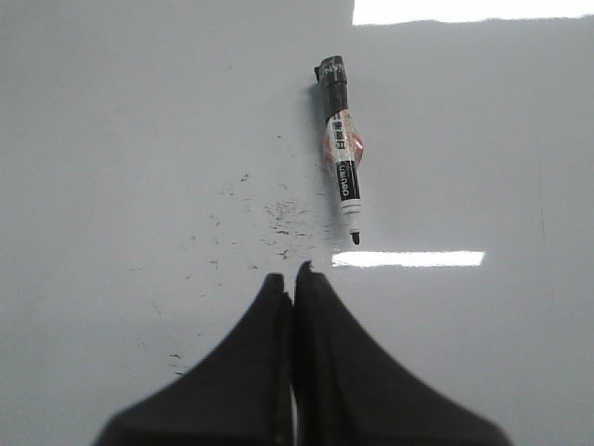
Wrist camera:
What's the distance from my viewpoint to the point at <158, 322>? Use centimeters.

~32.7 cm.

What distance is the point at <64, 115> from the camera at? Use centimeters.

~35.4 cm.

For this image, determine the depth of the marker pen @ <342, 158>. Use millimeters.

~322 mm.

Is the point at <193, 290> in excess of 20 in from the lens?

No.

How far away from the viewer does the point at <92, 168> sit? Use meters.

~0.346 m.

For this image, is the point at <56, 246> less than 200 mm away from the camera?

No.

